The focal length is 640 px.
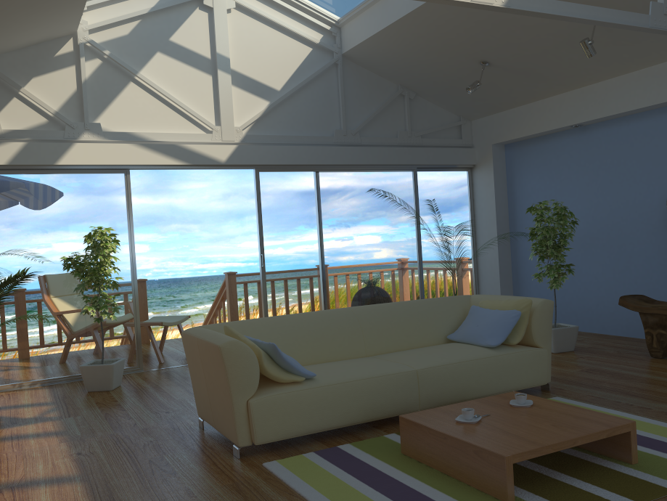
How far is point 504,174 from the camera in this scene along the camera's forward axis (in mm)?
7893

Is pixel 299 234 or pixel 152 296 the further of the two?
pixel 152 296

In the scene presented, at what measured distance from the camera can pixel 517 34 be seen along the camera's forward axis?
5.95 meters

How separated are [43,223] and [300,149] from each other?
2668mm

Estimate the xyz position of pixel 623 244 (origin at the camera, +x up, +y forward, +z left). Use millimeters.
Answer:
(62, 6473, -2912)

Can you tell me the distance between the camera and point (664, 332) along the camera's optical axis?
5307mm

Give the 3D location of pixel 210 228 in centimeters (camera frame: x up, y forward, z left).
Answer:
(45, 1318, 251)

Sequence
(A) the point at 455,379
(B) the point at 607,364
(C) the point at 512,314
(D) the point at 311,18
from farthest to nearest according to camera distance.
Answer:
(D) the point at 311,18 > (B) the point at 607,364 > (C) the point at 512,314 > (A) the point at 455,379

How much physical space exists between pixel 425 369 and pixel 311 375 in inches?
29.9

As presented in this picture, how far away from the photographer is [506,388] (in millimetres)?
4238

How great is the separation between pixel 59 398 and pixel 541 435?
3965 mm

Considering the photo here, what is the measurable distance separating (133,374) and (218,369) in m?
2.95

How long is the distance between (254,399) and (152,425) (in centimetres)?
117

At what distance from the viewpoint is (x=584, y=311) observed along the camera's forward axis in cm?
696

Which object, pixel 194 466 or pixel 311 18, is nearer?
pixel 194 466

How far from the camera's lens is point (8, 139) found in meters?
5.73

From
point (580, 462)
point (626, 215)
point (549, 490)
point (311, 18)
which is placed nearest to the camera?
point (549, 490)

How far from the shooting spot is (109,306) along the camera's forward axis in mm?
5478

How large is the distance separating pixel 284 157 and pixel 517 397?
13.7ft

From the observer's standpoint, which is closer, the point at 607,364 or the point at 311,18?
the point at 607,364

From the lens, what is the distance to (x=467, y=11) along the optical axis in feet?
19.0

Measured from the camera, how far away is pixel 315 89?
7175mm

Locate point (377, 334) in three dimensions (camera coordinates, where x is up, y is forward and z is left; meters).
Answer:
(-0.59, 4.56, -0.31)
